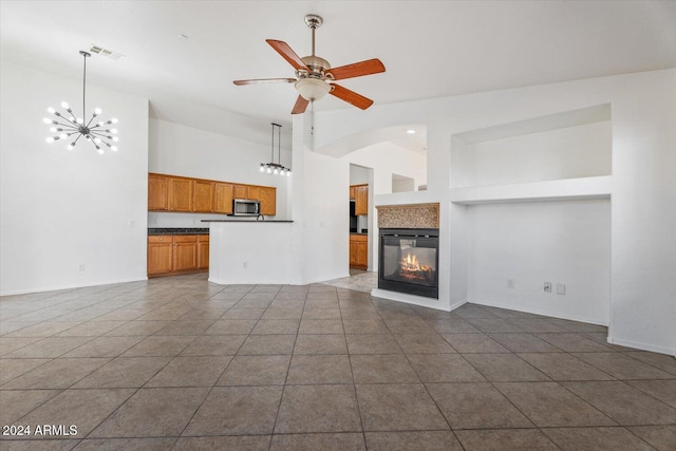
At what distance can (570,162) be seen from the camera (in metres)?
3.59

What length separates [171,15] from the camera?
2.87m

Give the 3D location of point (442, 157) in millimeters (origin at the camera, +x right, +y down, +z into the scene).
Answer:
(1404, -912, 4012)

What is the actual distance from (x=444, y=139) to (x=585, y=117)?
4.94 ft

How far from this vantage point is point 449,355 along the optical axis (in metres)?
2.52

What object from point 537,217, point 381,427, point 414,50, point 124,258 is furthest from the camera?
point 124,258

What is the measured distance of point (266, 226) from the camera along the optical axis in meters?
5.49

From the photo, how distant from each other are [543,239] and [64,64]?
701 cm

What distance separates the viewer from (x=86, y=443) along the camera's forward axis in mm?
1471

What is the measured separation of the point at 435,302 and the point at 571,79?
2.97 metres

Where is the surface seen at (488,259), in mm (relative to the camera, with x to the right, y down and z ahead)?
(2118, 476, 4184)

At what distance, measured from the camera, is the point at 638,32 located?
2.44 meters

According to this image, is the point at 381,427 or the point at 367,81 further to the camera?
the point at 367,81

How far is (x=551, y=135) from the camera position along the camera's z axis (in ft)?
12.2

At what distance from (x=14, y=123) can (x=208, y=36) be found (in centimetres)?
368

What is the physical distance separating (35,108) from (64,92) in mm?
478

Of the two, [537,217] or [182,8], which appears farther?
[537,217]

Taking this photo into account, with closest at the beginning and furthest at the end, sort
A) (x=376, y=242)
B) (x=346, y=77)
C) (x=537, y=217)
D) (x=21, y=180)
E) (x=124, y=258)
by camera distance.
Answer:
(x=346, y=77) < (x=537, y=217) < (x=21, y=180) < (x=124, y=258) < (x=376, y=242)

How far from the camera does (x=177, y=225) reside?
7008mm

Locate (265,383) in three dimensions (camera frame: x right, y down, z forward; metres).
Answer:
(-0.50, 1.09, 2.05)

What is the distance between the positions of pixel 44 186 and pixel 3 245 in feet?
3.28

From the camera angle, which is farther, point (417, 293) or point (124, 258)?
point (124, 258)

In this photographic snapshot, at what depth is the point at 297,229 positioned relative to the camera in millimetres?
5441
